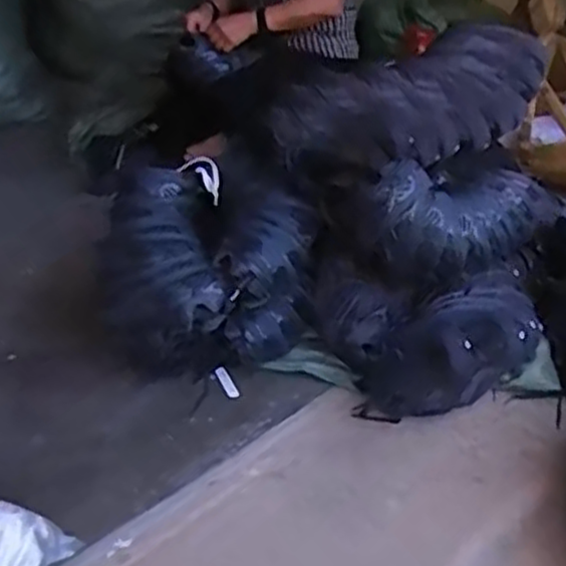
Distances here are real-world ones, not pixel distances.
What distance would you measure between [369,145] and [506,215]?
0.258 meters

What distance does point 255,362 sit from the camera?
125.3cm

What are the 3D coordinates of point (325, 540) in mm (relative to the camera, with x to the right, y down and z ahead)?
(56, 340, 995)

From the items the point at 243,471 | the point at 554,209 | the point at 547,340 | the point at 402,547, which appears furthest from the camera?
the point at 554,209

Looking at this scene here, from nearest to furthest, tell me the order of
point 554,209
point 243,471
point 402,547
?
point 402,547 < point 243,471 < point 554,209

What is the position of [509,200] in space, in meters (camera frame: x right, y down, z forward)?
(0.373, -0.137, 1.237)

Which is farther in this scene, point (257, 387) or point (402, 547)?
point (257, 387)

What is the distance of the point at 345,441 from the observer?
1141 mm

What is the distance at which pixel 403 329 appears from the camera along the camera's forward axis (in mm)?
1156

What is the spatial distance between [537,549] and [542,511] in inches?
2.21

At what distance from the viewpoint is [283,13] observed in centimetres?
189.9

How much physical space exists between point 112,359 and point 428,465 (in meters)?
0.554

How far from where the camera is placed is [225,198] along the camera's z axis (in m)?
1.315

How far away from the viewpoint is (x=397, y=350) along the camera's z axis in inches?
44.38

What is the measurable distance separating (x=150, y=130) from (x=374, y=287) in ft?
4.281

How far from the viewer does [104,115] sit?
2330mm

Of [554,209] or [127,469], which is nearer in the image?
[127,469]

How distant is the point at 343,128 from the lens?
1.159 m

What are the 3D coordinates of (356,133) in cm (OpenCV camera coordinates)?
(11.3, -22.9, 116.2)

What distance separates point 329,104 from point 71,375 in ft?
2.039

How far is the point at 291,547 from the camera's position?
3.234 ft

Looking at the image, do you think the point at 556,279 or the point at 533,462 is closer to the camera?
the point at 533,462

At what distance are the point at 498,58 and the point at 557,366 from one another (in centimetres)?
50.5
